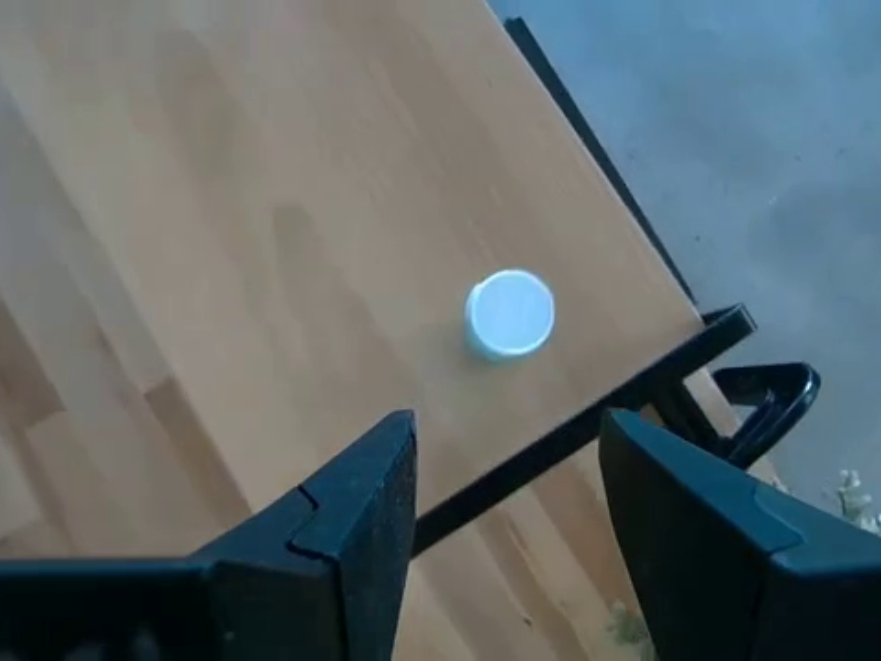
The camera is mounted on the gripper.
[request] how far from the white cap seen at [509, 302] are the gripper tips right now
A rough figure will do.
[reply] Looks like 3 inches.
